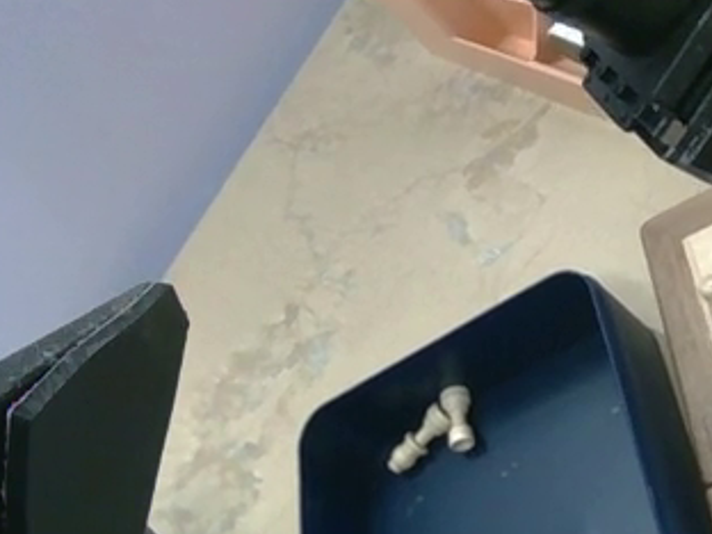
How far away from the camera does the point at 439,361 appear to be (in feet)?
1.664

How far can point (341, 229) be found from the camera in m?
0.699

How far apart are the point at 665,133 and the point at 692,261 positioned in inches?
5.64

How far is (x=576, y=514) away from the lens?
45.8 cm

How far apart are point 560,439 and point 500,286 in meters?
0.110

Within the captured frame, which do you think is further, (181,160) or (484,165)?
(181,160)

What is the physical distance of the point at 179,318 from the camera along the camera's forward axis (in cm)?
15.4

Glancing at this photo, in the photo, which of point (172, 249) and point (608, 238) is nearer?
point (608, 238)

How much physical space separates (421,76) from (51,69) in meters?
0.280

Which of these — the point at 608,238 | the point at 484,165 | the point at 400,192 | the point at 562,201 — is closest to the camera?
the point at 608,238

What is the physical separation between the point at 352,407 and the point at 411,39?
13.37 inches

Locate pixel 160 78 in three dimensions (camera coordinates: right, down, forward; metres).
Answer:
(-0.155, -0.153, 0.818)

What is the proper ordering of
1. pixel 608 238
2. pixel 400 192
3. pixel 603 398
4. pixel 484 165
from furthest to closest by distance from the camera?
pixel 400 192, pixel 484 165, pixel 608 238, pixel 603 398

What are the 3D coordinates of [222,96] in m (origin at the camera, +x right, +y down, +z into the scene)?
(-0.110, -0.144, 0.851)

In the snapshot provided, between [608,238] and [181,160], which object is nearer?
[608,238]

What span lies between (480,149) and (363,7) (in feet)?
0.831

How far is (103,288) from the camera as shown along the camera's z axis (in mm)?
836

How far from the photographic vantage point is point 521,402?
0.511 m

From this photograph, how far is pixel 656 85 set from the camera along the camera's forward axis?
1.062ft

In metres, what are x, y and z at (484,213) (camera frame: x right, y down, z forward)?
(0.080, -0.033, 0.605)

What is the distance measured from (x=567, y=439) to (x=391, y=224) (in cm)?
22.7

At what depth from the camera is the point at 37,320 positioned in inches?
32.03

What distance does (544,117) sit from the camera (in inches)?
24.00
